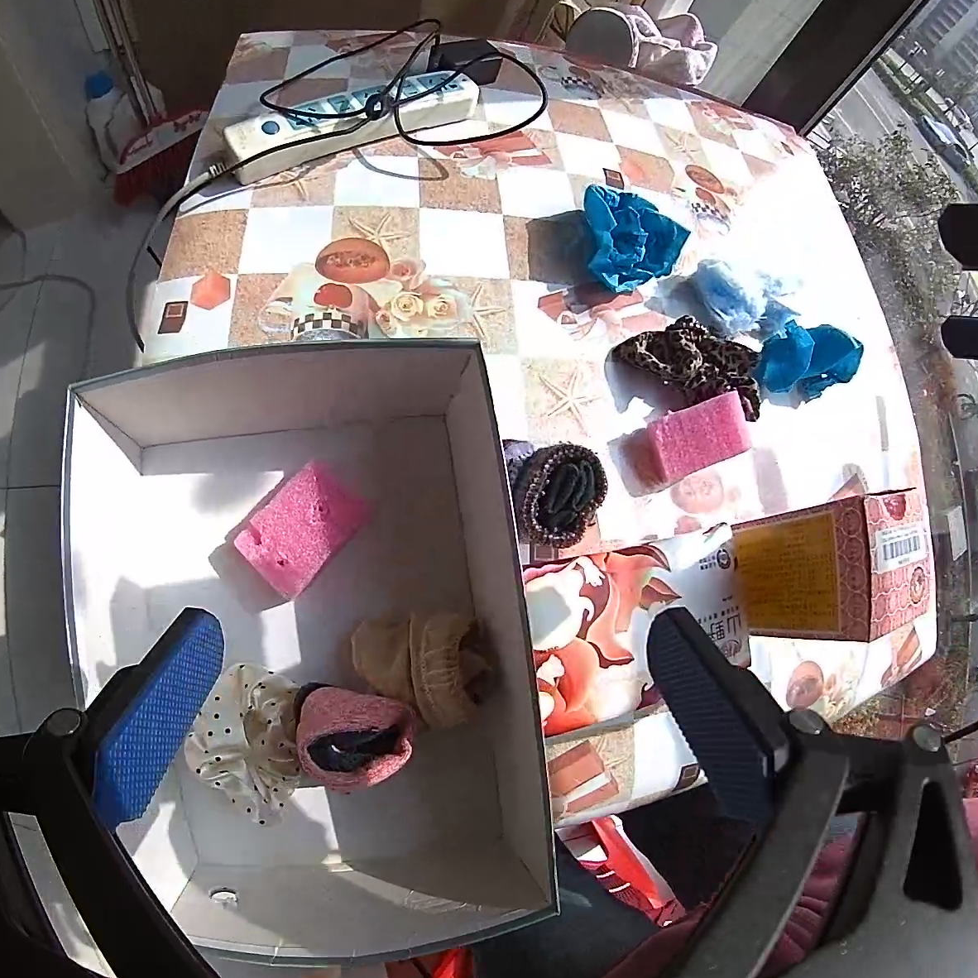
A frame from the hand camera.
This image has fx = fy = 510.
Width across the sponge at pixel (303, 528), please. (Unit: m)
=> 0.050 m.
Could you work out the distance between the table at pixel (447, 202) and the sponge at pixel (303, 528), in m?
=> 0.271 m.
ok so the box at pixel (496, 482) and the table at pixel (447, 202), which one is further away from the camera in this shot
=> The table.
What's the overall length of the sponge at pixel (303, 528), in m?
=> 0.070 m.
